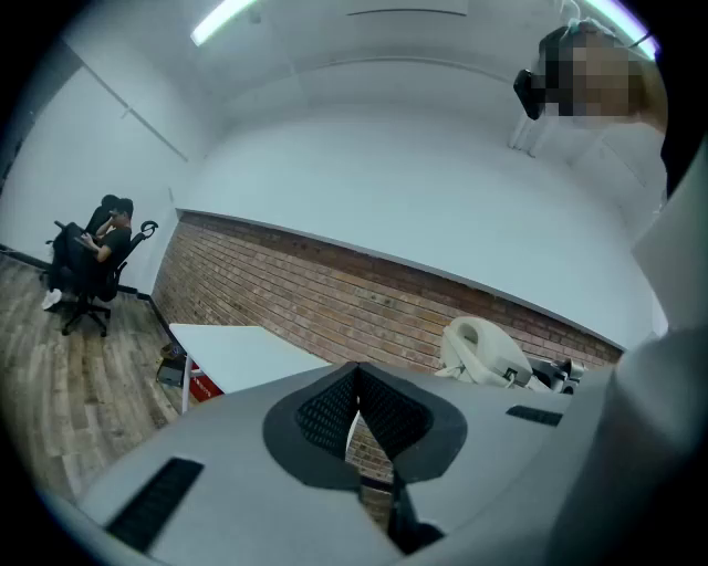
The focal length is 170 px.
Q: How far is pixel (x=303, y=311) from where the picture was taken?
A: ~99.3 cm.
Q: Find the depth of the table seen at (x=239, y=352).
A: ~59.7 cm.
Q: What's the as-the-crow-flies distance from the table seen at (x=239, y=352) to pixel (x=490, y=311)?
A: ~129.0 cm.
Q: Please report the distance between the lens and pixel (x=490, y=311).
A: ~79.7 cm.
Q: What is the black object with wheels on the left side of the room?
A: An office chair
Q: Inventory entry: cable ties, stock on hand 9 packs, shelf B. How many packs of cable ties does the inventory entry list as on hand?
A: 9 packs
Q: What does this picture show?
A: A fisheye view over a gripper of a room with a wall that is brick below and white above, a white table, a person sitting at the left and another person at the upper right.
